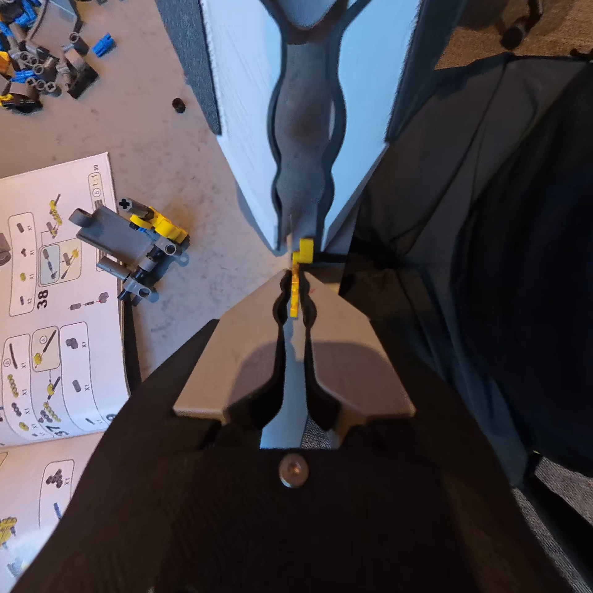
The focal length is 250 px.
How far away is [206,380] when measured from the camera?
7.2 centimetres

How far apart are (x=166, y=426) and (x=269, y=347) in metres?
0.035

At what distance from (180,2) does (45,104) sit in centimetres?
18.1

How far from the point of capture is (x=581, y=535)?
0.266m

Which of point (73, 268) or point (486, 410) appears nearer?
point (73, 268)

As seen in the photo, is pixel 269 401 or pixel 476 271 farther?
pixel 476 271

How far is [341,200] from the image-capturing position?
11.9 cm

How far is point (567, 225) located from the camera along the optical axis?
155mm

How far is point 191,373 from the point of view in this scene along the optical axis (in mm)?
74

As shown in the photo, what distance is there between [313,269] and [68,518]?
0.135m

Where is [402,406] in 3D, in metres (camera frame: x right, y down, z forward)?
(0.028, 0.029, 0.065)

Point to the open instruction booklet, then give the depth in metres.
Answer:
(60,288), 0.161 metres

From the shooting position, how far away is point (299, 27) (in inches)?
4.29

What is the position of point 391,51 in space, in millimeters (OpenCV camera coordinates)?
(32, -82, 83)

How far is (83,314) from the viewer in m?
0.154

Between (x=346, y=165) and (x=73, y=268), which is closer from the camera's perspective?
(x=346, y=165)

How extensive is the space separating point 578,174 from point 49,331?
343 millimetres

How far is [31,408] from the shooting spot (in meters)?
0.149
